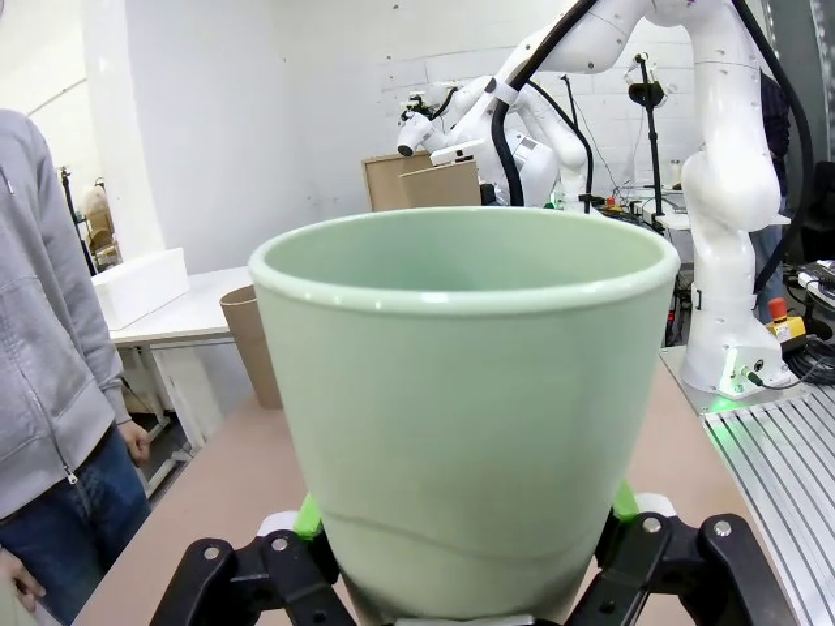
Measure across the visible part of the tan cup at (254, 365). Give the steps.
True size ≈ 16.9 cm
Opposite edges: (236, 292), (264, 407)
Size in pixels = √((264 - 236)² + (407 - 292)²) = 118 px
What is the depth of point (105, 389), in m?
0.681
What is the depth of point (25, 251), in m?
0.484
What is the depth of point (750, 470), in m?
0.537
